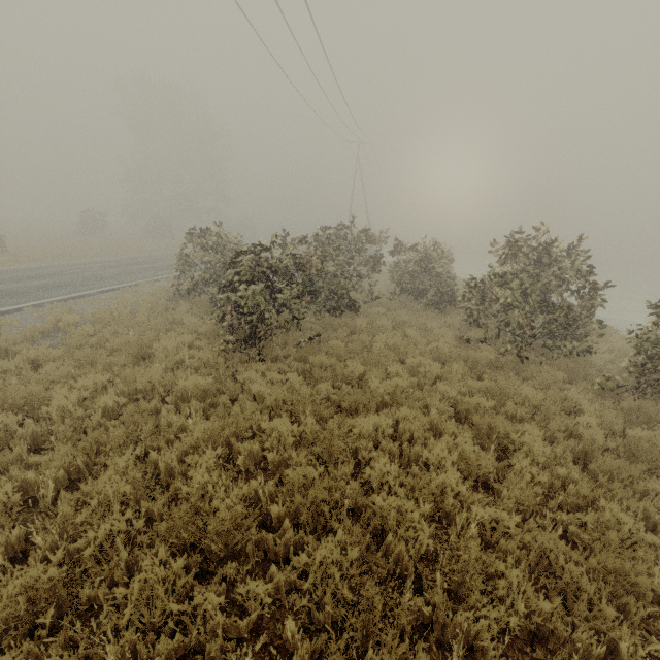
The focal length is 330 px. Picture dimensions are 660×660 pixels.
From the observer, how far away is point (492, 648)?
307 cm

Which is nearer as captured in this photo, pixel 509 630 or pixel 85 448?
pixel 509 630

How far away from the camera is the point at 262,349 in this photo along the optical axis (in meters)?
8.27

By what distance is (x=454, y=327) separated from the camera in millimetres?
12523

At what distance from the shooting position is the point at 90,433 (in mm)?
4641

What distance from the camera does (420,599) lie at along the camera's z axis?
124 inches

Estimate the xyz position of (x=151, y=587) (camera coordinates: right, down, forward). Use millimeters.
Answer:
(-1603, 2306, 2957)

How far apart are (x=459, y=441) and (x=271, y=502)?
3.03m

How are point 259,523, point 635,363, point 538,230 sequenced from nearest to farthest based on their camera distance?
point 259,523 → point 635,363 → point 538,230

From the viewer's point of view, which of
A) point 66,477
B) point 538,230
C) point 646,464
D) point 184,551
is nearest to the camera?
point 184,551

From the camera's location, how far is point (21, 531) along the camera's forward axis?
3.59m

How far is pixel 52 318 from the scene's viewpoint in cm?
951

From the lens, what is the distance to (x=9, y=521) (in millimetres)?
3635

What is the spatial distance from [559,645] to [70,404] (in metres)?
6.96

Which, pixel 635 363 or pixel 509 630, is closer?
pixel 509 630

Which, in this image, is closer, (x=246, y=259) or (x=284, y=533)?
(x=284, y=533)

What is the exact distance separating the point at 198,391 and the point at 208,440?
132cm

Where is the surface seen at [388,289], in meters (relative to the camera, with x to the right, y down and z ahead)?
(3.10, -2.17, 17.55)

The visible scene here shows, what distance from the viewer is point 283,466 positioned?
5035mm

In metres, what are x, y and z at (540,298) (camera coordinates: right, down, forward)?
(6.00, -0.89, 9.38)

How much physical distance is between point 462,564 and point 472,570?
6.3 inches

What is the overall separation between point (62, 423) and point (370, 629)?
17.7ft
